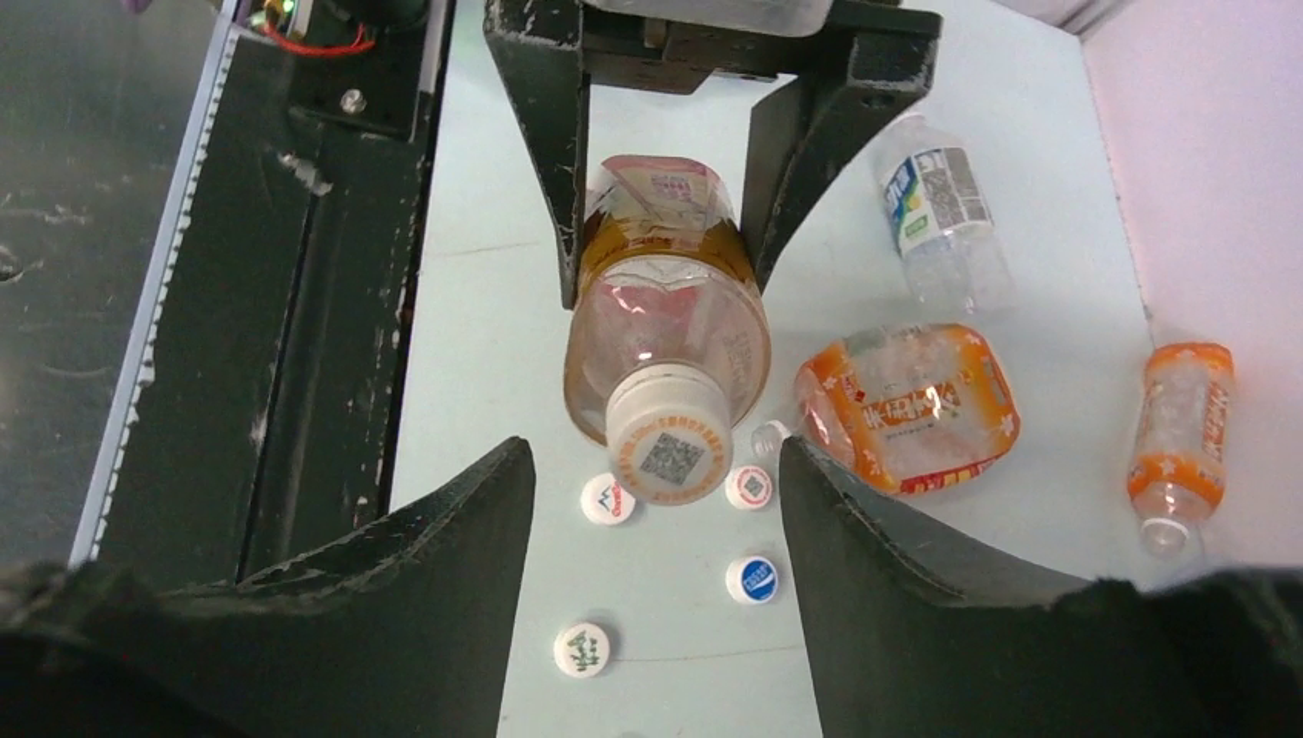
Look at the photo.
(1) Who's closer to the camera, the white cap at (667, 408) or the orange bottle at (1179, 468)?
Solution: the white cap
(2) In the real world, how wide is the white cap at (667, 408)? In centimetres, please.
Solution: 2.8 centimetres
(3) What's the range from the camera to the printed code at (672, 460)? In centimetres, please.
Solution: 15.3 centimetres
